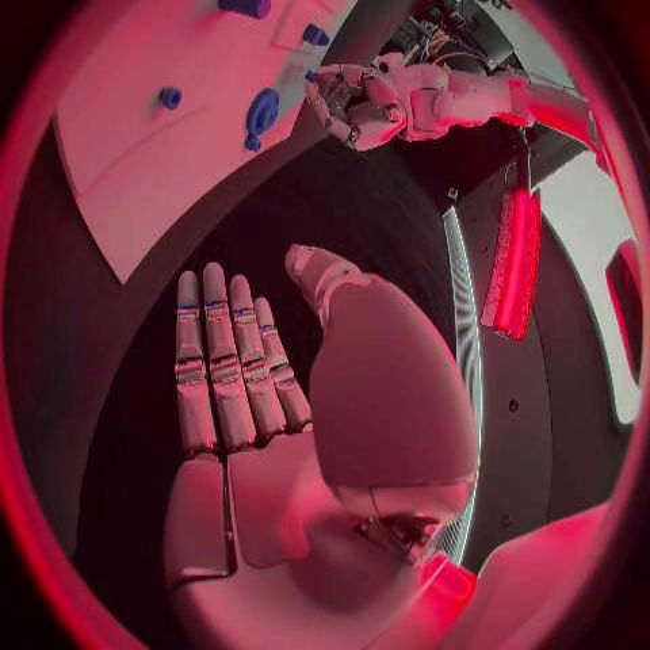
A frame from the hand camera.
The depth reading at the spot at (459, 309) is 77.8 in.
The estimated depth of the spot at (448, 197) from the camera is 91.3 in.
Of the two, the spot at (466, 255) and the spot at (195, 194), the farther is the spot at (466, 255).
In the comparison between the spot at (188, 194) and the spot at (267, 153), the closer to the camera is the spot at (188, 194).
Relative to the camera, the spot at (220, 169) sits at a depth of 7.7 in.
